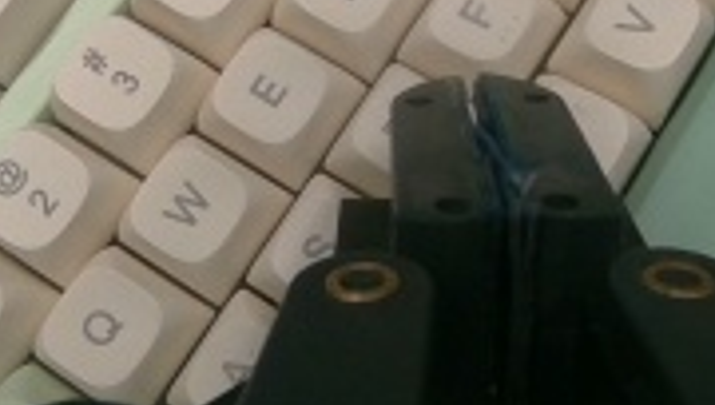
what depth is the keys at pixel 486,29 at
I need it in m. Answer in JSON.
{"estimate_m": 0.115}

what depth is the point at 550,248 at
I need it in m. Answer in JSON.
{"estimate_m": 0.080}

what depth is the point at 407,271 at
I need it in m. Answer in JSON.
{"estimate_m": 0.078}

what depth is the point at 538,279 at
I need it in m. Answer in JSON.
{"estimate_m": 0.081}

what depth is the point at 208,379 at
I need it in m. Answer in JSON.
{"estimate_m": 0.109}

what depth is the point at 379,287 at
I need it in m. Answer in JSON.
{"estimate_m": 0.077}

